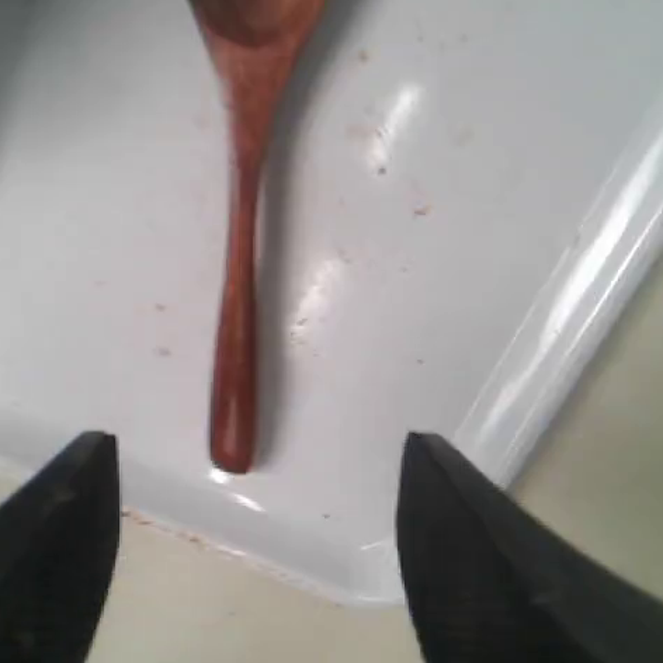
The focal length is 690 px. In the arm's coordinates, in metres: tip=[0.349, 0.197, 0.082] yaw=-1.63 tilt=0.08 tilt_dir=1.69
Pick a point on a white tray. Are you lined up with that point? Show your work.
White tray: at (490, 156)
Spot straight below the gripper: (286, 289)
Error right in the picture ≈ 0.055 m
Error up in the picture ≈ 0.042 m
Picture right, in the arm's axes = (cos(yaw), sin(yaw)) = (cos(-1.63), sin(-1.63)) = (-0.059, -0.998)
Picture up, in the arm's axes = (-sin(yaw), cos(yaw)) = (0.998, -0.059)
Move = error right × picture right + error up × picture up = 0.055 × (-0.059, -0.998) + 0.042 × (0.998, -0.059) = (0.039, -0.057) m
New position = tip + move = (0.349, 0.197) + (0.039, -0.057) = (0.388, 0.140) m
Distance to move = √(0.039² + (-0.057)²) = 0.069 m
Lined up (within 0.02 m)? 0.069 ≥ 0.02, so no
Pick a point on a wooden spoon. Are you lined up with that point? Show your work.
Wooden spoon: at (257, 30)
Spot straight below the gripper: (286, 289)
Error right in the picture ≈ -0.010 m
Error up in the picture ≈ 0.073 m
Picture right, in the arm's axes = (cos(yaw), sin(yaw)) = (cos(-1.63), sin(-1.63)) = (-0.059, -0.998)
Picture up, in the arm's axes = (-sin(yaw), cos(yaw)) = (0.998, -0.059)
Move = error right × picture right + error up × picture up = -0.010 × (-0.059, -0.998) + 0.073 × (0.998, -0.059) = (0.073, 0.006) m
New position = tip + move = (0.349, 0.197) + (0.073, 0.006) = (0.422, 0.203) m
Distance to move = √(0.073² + 0.006²) = 0.073 m
Lined up (within 0.02 m)? 0.073 ≥ 0.02, so no
